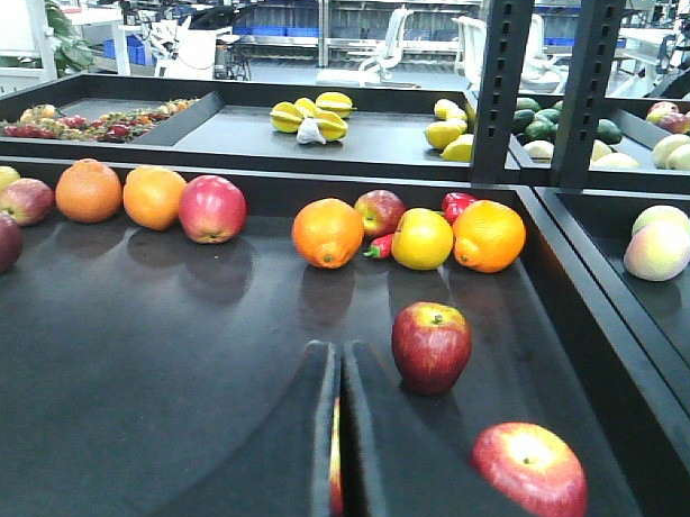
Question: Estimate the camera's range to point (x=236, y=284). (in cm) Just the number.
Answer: 70.9

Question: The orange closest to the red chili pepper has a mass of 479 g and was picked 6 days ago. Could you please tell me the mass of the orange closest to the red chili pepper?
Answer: The orange has a mass of 479 g.

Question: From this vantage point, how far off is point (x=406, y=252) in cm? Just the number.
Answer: 73.1

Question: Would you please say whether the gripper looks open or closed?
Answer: Nearly closed

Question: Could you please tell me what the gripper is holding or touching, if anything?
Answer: Possibly a reddish item, mostly hidden

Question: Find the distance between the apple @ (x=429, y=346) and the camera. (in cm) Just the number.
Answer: 49.6

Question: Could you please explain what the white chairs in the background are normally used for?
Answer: They are normally used for sitting on.

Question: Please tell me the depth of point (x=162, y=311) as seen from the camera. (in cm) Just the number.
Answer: 64.5

